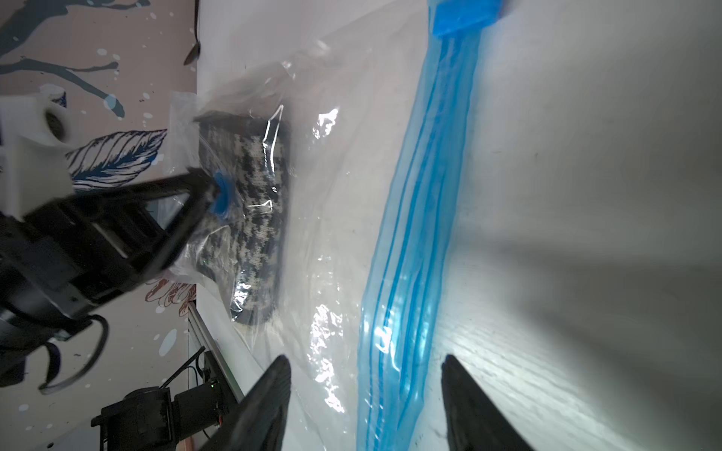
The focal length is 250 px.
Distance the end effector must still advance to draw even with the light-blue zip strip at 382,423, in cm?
2.5 centimeters
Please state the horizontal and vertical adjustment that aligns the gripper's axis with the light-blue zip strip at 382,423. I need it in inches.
0.5 inches to the right, 3.3 inches down
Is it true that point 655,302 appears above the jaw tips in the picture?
yes
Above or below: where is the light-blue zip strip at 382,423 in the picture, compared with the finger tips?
below
